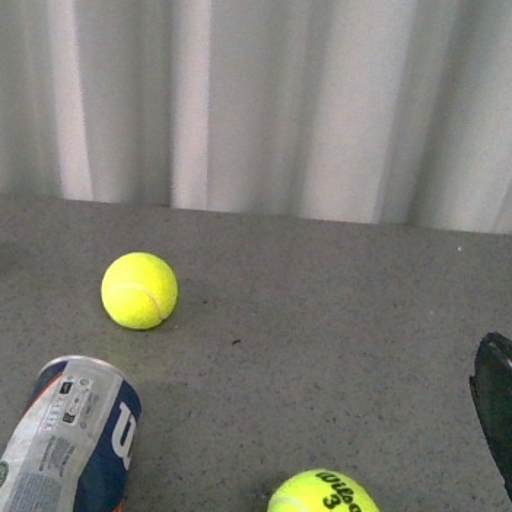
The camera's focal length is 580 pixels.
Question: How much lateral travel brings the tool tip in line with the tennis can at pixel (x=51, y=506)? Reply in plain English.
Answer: Lining my fingers up with the tennis can at pixel (x=51, y=506) takes a sideways move of 7.2 cm left.

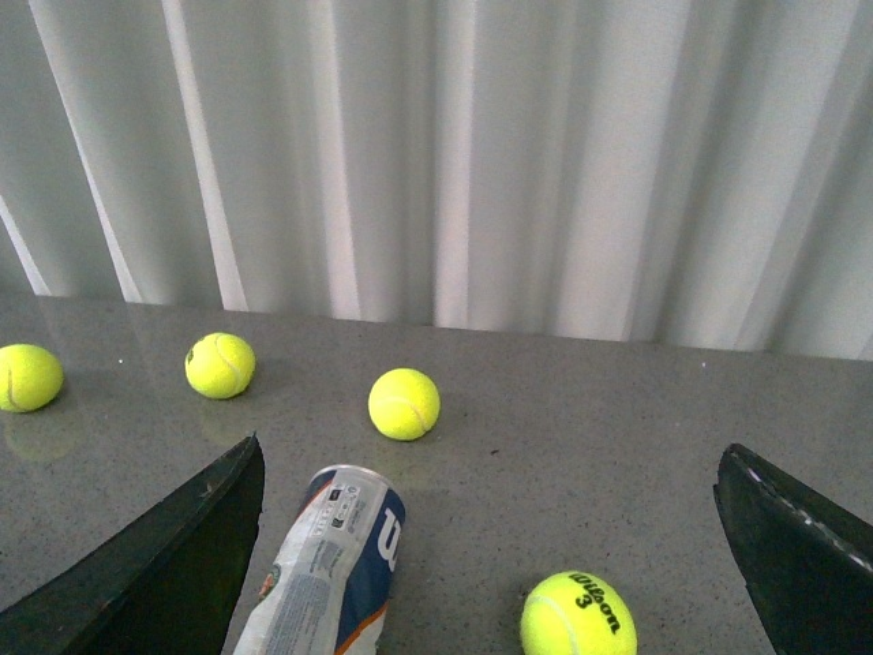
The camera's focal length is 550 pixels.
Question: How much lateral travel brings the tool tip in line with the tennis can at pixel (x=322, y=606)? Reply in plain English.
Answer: Lining my fingers up with the tennis can at pixel (x=322, y=606) takes a sideways move of 7.2 cm left.

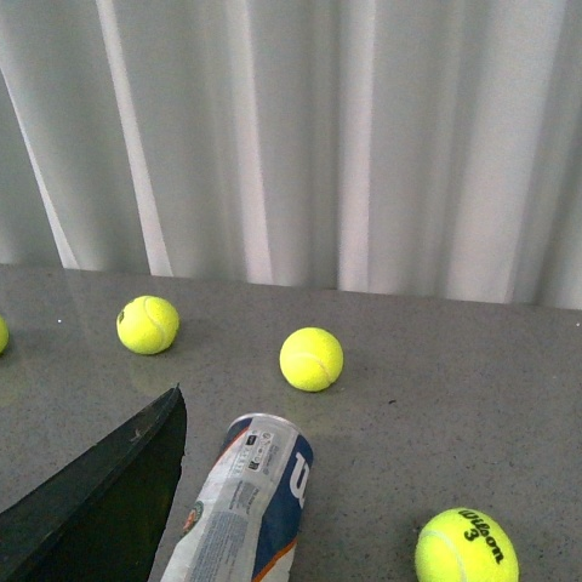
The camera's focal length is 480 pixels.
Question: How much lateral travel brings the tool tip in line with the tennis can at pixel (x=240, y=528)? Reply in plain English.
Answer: Lining my fingers up with the tennis can at pixel (x=240, y=528) takes a sideways move of 7.2 cm left.

